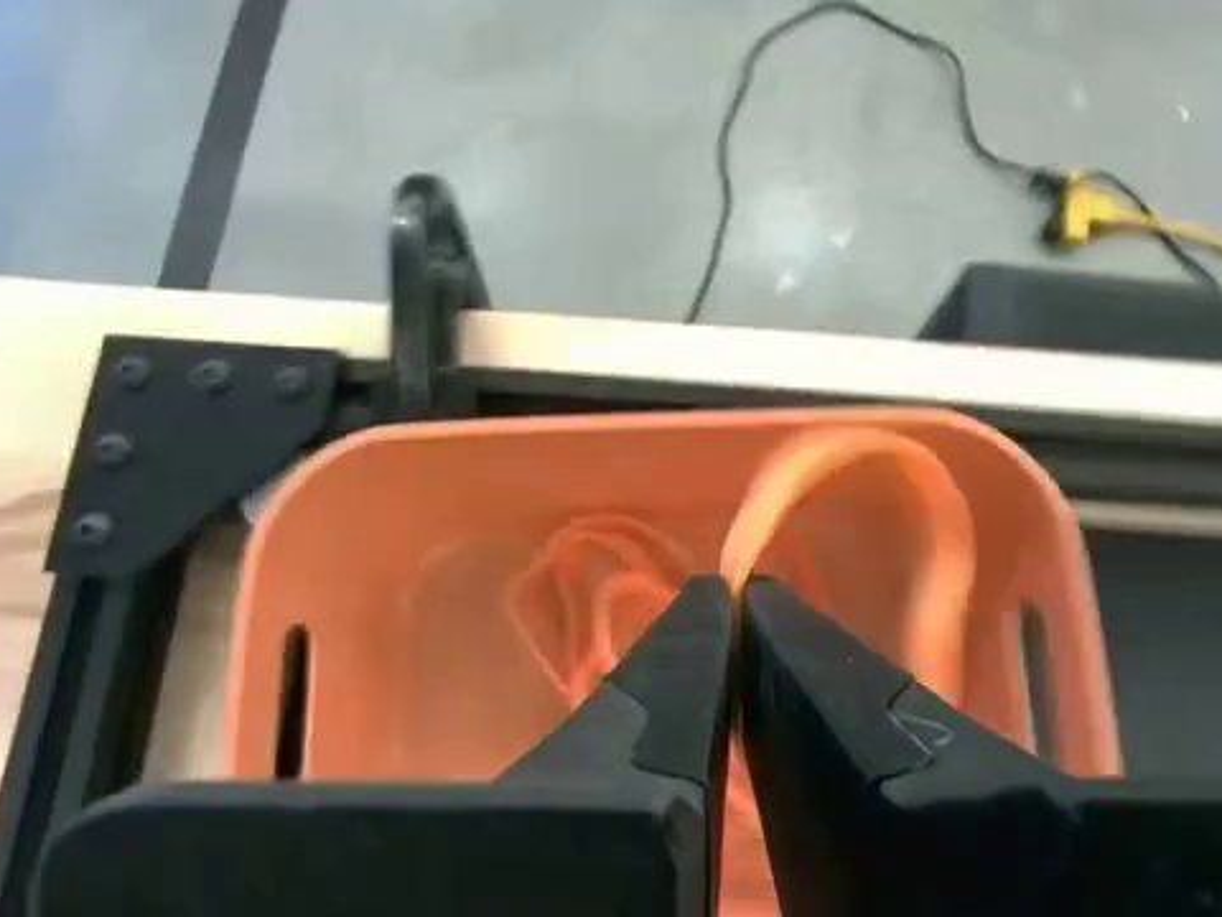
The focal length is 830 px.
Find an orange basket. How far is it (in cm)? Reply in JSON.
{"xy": [474, 551], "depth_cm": 20.1}
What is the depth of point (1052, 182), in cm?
116.9
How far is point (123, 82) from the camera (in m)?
1.24
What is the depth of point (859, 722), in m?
0.07
